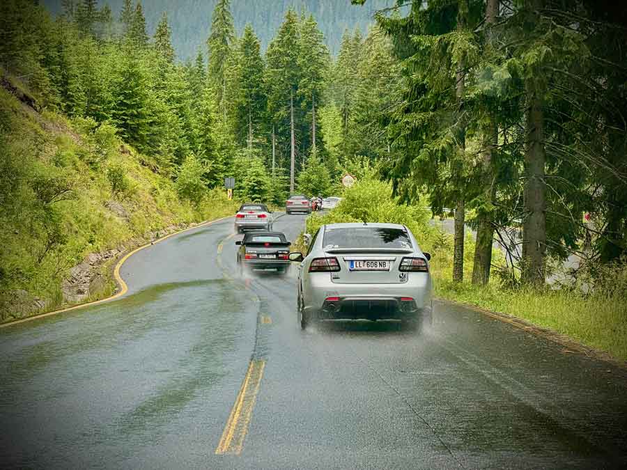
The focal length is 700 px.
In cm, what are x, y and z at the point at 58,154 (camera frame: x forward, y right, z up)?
(3819, -1396, 438)

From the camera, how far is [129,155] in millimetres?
58688

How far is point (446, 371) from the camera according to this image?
8.74 meters

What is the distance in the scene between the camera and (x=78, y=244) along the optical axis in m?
31.8

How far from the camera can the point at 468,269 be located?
36219mm

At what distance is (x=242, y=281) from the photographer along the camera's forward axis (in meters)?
24.3

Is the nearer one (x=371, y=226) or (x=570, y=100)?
(x=371, y=226)

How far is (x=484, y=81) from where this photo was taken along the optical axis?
15.2 m

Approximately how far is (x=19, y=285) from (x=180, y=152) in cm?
4987

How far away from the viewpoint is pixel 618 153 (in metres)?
17.0

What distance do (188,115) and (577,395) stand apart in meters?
71.5

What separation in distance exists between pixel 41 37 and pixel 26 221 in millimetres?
32820

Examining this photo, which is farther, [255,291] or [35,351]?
[255,291]

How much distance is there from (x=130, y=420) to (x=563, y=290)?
1186 cm

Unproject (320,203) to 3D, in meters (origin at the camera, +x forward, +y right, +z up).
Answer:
(61.88, 0.59, 2.78)

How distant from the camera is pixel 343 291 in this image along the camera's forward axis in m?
11.4

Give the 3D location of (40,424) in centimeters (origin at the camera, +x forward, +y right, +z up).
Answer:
(637, -249, -173)

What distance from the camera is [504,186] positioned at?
18.7 metres

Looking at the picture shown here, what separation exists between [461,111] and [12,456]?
1517 centimetres

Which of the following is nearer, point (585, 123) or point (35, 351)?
point (35, 351)

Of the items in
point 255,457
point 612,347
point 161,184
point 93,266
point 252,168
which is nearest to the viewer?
point 255,457

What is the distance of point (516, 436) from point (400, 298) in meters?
5.48

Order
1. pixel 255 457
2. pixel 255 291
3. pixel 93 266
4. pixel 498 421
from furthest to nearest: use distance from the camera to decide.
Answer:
pixel 93 266
pixel 255 291
pixel 498 421
pixel 255 457
